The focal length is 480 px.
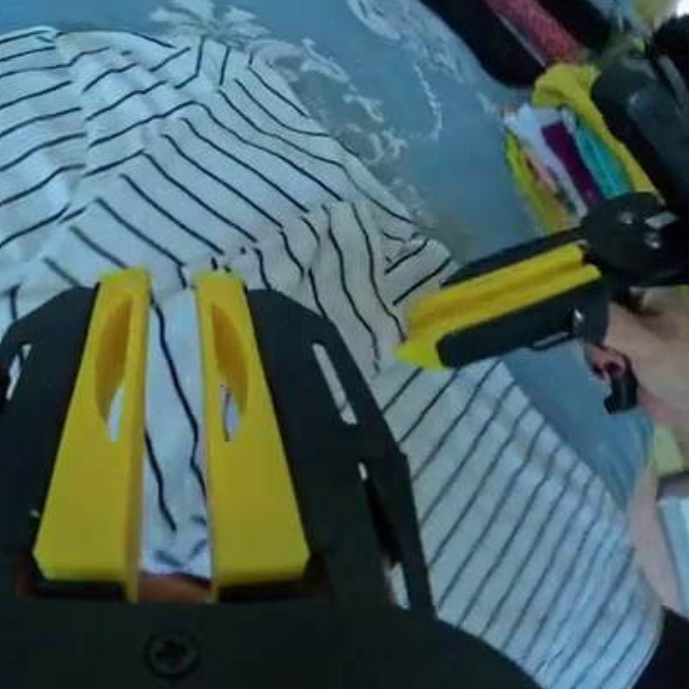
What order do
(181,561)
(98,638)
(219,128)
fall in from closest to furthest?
(98,638)
(181,561)
(219,128)

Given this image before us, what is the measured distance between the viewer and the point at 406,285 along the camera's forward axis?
0.485 m

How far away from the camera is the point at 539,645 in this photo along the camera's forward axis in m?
0.430

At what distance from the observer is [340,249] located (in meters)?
0.446

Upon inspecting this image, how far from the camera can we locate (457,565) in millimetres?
409

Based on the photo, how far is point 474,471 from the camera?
18.08 inches

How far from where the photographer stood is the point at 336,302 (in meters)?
0.416

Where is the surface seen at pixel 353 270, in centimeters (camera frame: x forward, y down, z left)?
(44.5, -6.8, -1.0)

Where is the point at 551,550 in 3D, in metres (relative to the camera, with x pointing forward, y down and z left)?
(0.485, 0.216, -0.233)

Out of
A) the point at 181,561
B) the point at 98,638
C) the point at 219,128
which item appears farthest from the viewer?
the point at 219,128

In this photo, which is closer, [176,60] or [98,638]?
[98,638]

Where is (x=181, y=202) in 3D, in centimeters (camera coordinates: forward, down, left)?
(36.2, -11.7, 12.9)

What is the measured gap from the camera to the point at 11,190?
0.278m

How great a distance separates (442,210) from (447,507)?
0.358m

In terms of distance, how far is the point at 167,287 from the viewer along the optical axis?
32.5 cm

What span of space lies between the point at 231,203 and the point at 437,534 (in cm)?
33.6

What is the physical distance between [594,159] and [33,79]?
0.810 m

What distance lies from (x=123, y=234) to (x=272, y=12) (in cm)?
48.4

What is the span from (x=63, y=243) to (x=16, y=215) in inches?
1.70

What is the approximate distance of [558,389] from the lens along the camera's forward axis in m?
0.599

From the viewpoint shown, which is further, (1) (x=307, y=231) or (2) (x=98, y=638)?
(1) (x=307, y=231)

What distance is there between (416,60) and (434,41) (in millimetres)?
152

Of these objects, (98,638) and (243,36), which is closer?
(98,638)
